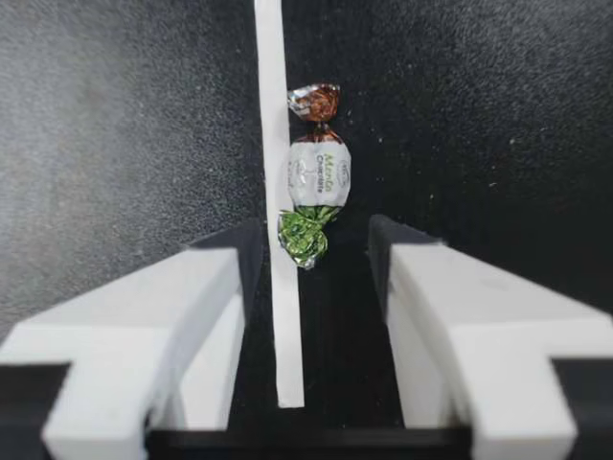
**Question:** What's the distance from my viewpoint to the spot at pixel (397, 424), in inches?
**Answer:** In this image, the depth of the spot at pixel (397, 424) is roughly 8.1 inches.

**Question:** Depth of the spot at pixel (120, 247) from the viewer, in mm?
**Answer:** The spot at pixel (120, 247) is at a depth of 208 millimetres.

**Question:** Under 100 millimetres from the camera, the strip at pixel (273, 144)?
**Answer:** No

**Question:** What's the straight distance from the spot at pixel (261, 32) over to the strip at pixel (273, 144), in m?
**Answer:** The strip at pixel (273, 144) lies at a distance from the spot at pixel (261, 32) of about 0.038 metres.

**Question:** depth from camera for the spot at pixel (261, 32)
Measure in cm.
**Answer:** In this image, the depth of the spot at pixel (261, 32) is roughly 20.6 centimetres.

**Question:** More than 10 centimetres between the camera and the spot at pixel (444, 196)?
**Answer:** Yes

